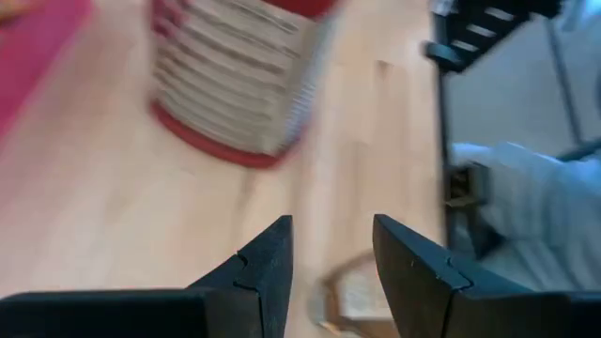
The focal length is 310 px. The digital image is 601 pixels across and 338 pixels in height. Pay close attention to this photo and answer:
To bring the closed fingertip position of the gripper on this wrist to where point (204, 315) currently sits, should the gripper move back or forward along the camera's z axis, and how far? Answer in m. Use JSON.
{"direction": "back", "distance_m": 0.074}

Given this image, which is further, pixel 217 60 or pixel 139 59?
pixel 139 59

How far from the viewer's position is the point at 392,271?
0.09m

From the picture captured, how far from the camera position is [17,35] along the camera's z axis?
9.40 inches

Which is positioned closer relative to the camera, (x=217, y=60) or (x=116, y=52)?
(x=217, y=60)

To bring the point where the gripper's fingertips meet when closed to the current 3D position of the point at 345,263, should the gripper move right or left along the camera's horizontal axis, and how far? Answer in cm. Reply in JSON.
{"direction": "right", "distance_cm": 3.2}

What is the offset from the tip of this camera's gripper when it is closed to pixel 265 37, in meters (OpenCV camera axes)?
(-0.035, -0.108, 0.090)

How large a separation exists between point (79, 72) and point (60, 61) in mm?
17

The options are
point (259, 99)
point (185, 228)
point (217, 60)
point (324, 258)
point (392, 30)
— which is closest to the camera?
point (217, 60)

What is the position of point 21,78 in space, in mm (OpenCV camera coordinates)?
(-239, -80, 256)

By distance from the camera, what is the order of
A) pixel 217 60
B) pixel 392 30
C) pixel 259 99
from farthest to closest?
pixel 392 30 > pixel 259 99 > pixel 217 60

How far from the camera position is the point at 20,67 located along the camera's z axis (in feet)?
0.82

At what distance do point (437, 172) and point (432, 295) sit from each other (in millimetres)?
349

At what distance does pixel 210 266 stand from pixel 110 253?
8.2cm

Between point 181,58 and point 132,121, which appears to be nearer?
point 181,58

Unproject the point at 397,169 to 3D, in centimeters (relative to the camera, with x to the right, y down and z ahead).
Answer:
(11.4, -0.3, 36.7)

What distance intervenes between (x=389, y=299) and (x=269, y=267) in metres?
0.04

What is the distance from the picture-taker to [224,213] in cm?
28.9

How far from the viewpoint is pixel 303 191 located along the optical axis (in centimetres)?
32.0

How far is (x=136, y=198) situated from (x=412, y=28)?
0.45 metres

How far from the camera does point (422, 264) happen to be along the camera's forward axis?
0.07m

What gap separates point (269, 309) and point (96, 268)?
0.799 feet

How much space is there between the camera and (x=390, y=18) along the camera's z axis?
457 millimetres

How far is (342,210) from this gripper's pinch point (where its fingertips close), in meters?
0.22

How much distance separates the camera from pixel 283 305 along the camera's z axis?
0.271 feet

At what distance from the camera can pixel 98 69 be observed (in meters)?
0.30

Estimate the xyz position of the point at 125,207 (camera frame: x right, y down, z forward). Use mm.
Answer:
(-156, 31, 265)
